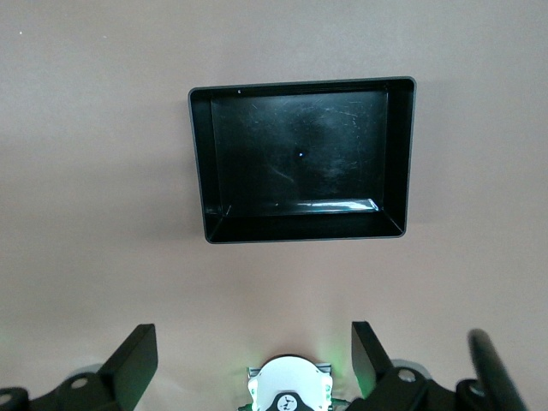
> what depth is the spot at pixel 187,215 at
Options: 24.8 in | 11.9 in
24.8 in
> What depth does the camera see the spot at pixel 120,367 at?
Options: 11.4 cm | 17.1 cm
11.4 cm
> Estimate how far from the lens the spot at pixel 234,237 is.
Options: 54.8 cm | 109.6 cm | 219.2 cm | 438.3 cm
54.8 cm
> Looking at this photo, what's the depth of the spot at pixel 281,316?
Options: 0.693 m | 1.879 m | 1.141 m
0.693 m
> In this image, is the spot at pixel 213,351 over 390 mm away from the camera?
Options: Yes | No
Yes
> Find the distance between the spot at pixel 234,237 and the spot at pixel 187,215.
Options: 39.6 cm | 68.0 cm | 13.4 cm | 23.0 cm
13.4 cm
